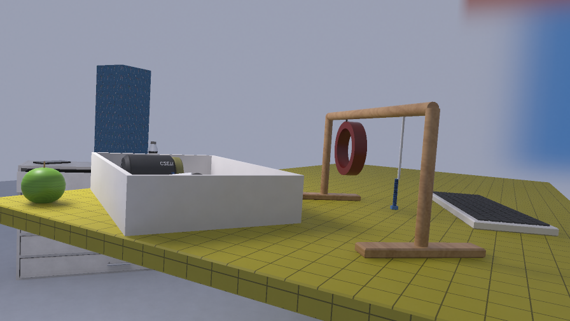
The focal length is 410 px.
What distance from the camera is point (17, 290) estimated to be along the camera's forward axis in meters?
1.778

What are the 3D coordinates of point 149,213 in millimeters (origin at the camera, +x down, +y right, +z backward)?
(67, -171, -514)

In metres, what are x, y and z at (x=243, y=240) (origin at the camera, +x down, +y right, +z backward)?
(0.101, -0.052, -0.516)

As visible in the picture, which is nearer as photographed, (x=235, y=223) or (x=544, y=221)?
(x=235, y=223)

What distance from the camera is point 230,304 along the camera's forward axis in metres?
1.773

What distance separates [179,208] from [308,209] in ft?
0.935

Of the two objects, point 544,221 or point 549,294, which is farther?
point 544,221

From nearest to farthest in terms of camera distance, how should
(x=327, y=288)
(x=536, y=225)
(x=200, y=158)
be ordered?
(x=327, y=288), (x=536, y=225), (x=200, y=158)

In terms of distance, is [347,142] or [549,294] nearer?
[549,294]

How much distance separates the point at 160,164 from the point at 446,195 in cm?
64.2

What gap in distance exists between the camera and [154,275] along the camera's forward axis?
2.059m

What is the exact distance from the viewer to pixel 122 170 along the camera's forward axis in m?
0.546

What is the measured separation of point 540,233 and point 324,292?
47.4 cm

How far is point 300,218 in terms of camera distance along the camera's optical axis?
63.5cm

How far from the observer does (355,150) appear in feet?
2.395

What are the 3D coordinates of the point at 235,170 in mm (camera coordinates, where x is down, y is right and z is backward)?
(20, -102, -832)

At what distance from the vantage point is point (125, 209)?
19.80 inches

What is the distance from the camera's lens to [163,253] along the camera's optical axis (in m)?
0.465

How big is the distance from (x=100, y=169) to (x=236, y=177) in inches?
11.18

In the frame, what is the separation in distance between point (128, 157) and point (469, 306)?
61.6 centimetres

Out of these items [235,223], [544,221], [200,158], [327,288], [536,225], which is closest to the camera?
[327,288]

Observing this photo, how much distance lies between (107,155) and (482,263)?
700 mm

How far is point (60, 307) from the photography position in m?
1.648
